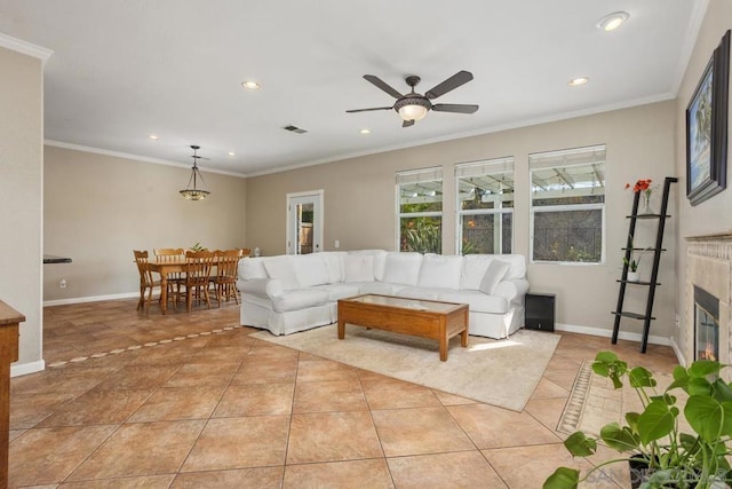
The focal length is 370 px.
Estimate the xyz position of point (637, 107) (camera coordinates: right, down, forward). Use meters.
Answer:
(3.05, -1.54, 4.19)

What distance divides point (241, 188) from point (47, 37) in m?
5.89

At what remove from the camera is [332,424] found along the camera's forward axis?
89.4 inches

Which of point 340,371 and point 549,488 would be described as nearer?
point 549,488

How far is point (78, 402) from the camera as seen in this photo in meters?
2.55

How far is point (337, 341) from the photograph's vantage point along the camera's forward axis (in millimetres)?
4062

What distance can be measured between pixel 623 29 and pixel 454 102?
1733 mm

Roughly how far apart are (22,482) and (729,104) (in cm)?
398

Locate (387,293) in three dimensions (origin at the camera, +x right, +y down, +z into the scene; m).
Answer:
(0.29, 0.66, 5.03)

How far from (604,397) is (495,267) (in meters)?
2.04

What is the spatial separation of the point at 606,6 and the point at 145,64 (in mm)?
3775

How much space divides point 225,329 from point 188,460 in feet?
9.34

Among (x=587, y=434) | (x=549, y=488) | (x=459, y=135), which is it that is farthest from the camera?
(x=459, y=135)

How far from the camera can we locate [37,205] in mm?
3221

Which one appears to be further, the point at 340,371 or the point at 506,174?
the point at 506,174

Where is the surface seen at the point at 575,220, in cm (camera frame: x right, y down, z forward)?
(263, -30, 468)

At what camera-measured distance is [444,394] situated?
2.71 metres

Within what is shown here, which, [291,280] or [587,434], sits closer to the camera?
[587,434]

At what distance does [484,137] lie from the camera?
5.32 metres

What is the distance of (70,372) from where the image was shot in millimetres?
3102

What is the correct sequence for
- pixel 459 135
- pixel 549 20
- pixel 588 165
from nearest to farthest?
pixel 549 20 → pixel 588 165 → pixel 459 135

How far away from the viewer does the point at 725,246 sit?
1.77m

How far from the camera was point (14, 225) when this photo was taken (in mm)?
3088
